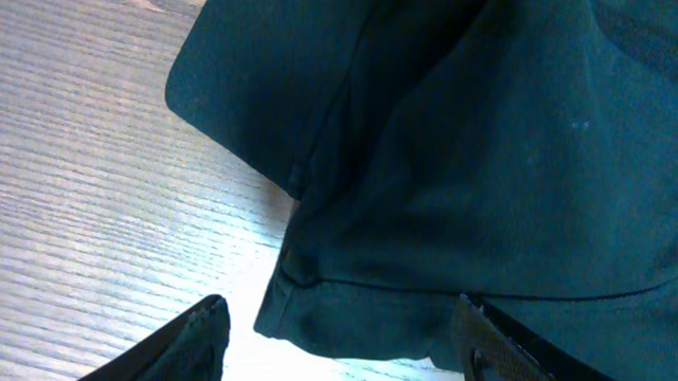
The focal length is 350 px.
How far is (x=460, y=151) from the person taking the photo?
0.141m

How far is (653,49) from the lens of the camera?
0.141 m

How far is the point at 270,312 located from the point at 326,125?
87 mm

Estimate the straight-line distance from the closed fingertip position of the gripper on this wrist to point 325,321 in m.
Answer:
0.062

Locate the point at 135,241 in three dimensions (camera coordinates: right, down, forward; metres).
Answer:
(-0.094, 0.023, 0.155)

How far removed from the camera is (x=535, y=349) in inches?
2.45

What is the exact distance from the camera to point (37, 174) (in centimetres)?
15.1

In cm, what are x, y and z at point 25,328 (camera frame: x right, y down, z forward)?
(-14.7, 6.4, 15.9)

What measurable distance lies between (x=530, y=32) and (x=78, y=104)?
190 millimetres

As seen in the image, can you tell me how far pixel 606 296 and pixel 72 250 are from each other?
0.241 meters

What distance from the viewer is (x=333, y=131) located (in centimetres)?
14.7

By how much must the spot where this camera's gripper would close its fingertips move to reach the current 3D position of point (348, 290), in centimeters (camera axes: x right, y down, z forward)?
(0.4, 1.0, 5.5)

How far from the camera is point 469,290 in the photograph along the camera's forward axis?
0.150 metres

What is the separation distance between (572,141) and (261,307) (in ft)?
0.492

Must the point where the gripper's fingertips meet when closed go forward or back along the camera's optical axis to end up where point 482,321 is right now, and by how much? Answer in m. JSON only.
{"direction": "back", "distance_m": 0.019}

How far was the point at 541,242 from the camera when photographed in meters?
0.144

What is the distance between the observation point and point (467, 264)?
0.478 feet

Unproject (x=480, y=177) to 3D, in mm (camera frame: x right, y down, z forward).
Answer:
(57, -5, 141)

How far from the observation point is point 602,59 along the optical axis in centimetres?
13.9

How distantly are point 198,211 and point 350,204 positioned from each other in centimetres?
6.8

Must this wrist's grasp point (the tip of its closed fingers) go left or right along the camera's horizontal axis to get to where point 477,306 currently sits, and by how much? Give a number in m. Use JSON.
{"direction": "right", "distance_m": 0.033}

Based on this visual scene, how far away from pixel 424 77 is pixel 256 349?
0.144 m
